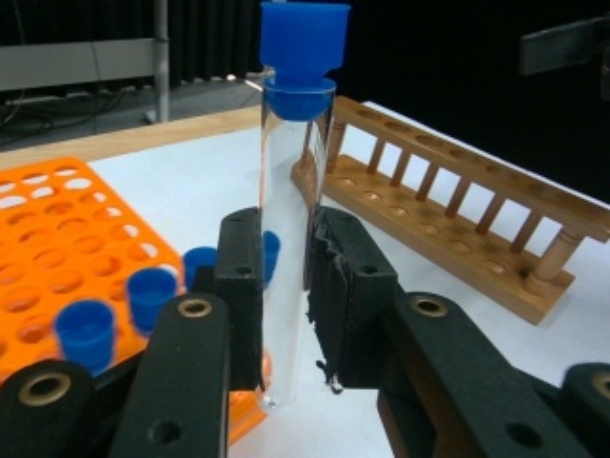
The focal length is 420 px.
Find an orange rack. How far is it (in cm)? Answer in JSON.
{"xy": [23, 241], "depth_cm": 24.5}
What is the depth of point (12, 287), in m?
0.21
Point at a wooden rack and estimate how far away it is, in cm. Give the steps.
Location: (525, 279)
Opposite edges: (435, 262), (481, 155)
Size in the image = sqrt((481 - 435)^2 + (262 - 155)^2) = 116 px
Real size ≈ 9.1 cm
Depth = focal length * real size / size in the image = 420 * 9.1 / 116 = 32.9 cm
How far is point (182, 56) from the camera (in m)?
2.29
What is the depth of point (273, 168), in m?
0.08
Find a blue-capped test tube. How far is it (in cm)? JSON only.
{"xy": [302, 25], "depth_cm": 6.2}
